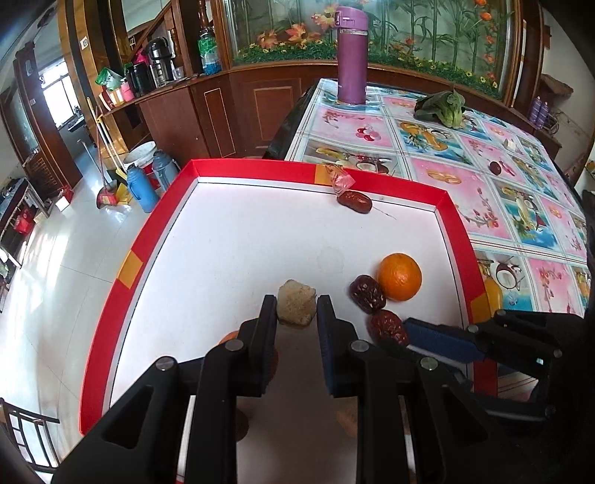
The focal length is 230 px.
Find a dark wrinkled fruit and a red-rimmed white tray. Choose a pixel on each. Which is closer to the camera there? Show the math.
Dark wrinkled fruit: pixel (366, 295), depth ≈ 13.5 cm
Red-rimmed white tray: pixel (234, 229), depth ≈ 18.5 cm
Compare the depths: 13.5 < 18.5
Closer: dark wrinkled fruit
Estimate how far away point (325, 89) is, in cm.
45.0
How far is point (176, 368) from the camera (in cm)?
6.3
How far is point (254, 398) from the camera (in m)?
0.11
